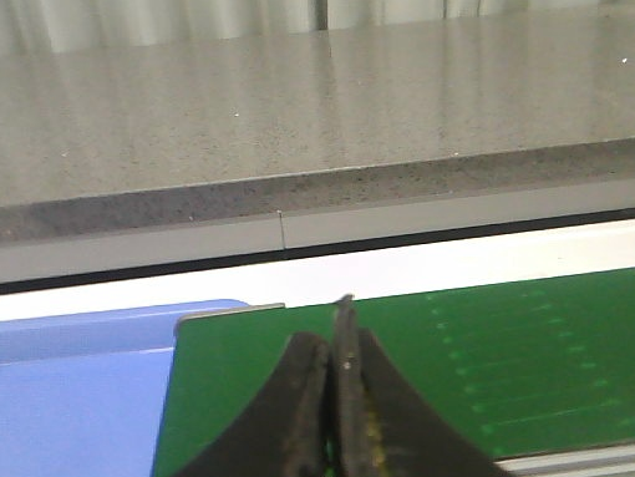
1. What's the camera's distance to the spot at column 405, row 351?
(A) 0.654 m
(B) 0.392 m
(B) 0.392 m
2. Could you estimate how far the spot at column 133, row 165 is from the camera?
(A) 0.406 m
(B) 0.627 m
(B) 0.627 m
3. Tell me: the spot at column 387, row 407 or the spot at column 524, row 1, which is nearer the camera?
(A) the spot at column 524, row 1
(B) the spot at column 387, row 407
(B) the spot at column 387, row 407
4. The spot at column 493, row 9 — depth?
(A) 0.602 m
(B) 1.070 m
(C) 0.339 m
(B) 1.070 m
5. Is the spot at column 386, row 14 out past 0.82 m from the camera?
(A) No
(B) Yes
(B) Yes
